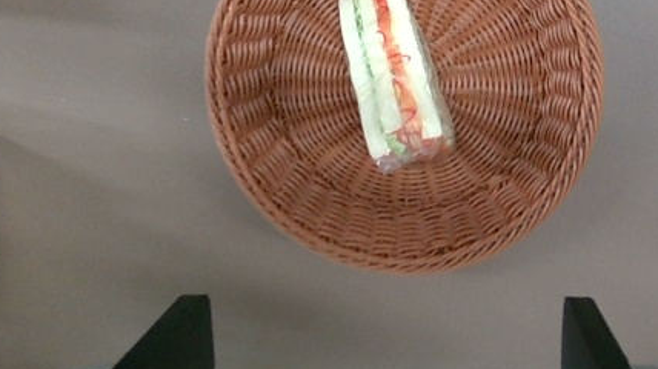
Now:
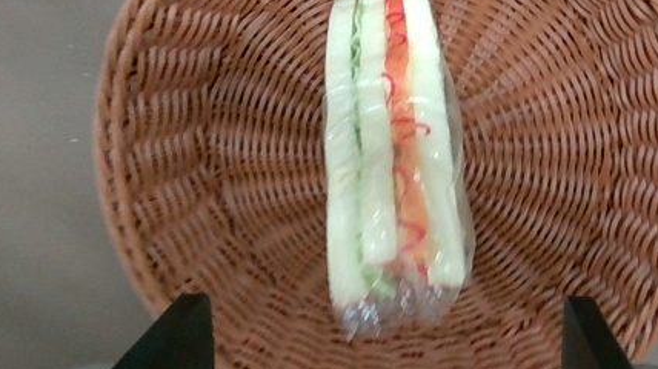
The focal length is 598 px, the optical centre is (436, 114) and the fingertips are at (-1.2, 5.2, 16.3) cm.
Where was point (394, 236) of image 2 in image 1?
[399, 116]
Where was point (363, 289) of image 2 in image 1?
[387, 147]
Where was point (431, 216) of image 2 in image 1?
[417, 102]
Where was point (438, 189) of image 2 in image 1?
[419, 87]
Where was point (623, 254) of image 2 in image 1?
[555, 122]
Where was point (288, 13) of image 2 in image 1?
[311, 7]
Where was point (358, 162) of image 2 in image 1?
[372, 82]
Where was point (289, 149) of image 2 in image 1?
[328, 96]
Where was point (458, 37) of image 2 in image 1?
[422, 2]
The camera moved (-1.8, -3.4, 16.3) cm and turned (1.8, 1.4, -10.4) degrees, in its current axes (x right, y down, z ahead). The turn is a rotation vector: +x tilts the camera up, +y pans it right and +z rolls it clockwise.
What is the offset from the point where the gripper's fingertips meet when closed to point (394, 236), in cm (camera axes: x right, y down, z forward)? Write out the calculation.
Same point in image 1: (399, 116)
Lens distortion: small
Without the rotation = (399, 116) rotated by (-1.8, -1.4, 10.4) degrees = (383, 127)
Parallax in y = 127 - 236 = -109 px
Pixels from centre = 127 - 114 = 13 px
Depth = (focal length · move down - pixels from centre · move ahead) / parallax = (598 · (-3.4) - 13 · 16.3) / (-109) = (-2033.2 - 211.9) / (-109) = -2245.1 / (-109) = 20.6 cm
Right of the camera = (x - centre x) · depth / focal length = (394 - 436) · 20.6 / 598 = -1.4 cm
Down from the camera = (y - centre y) · depth / focal length = (236 - 114) · 20.6 / 598 = 4.2 cm
From the fingertips = (right, down, depth) - fingertips = (-1.4, 4.2, 20.6) - (-1.2, 5.2, 16.3) = (-0.2, -1.0, 4.3) cm
Between the fingers? no
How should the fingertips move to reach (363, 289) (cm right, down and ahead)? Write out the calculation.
Same point in image 1: (387, 147)
Lens distortion: small
Without the rotation = (387, 147) rotated by (-1.8, -1.4, 10.4) degrees = (365, 155)
Parallax in y = 155 - 289 = -134 px
Pixels from centre = 155 - 114 = 41 px
Depth = (focal length · move down - pixels from centre · move ahead) / parallax = (598 · (-3.4) - 41 · 16.3) / (-134) = (-2033.2 - 668.3) / (-134) = -2701.5 / (-134) = 20.2 cm
Right of the camera = (x - centre x) · depth / focal length = (363 - 436) · 20.2 / 598 = -2.5 cm
Down from the camera = (y - centre y) · depth / focal length = (289 - 114) · 20.2 / 598 = 5.9 cm
From the fingertips = (right, down, depth) - fingertips = (-2.5, 5.9, 20.2) - (-1.2, 5.2, 16.3) = (-1.3, 0.7, 3.9) cm
Between the fingers? no
